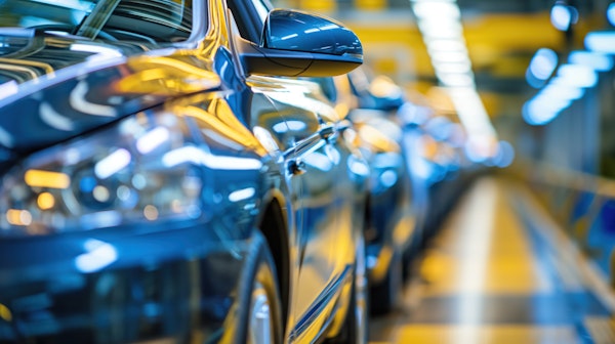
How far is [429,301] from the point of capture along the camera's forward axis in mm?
9609

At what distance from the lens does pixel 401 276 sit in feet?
31.3

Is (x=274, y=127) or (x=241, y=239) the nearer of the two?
(x=241, y=239)

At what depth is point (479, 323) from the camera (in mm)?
8422

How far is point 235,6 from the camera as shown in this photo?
13.7 feet

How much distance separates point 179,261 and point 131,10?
137cm

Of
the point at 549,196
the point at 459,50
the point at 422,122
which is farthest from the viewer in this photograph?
the point at 459,50

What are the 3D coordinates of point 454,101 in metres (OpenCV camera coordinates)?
(7.52, -3.59, 66.25)

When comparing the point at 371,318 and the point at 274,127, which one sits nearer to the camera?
the point at 274,127

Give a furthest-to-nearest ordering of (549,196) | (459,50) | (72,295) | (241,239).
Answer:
(459,50)
(549,196)
(241,239)
(72,295)

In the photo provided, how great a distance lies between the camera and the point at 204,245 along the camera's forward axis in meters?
2.50

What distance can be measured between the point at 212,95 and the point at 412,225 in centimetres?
795

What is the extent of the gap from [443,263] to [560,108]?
2351cm

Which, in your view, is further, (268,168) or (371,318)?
(371,318)

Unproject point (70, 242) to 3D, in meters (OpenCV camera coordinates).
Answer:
(-0.42, 0.12, 2.30)

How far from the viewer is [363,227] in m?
6.25

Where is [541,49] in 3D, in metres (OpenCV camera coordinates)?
(7.00, -3.66, 38.72)

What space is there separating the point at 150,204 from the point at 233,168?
0.40 metres

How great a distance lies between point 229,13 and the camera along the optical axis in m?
4.04

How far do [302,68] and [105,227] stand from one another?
1574 millimetres

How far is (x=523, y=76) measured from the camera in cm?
5838

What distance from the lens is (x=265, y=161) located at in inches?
126

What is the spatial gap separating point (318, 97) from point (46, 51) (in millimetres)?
2228
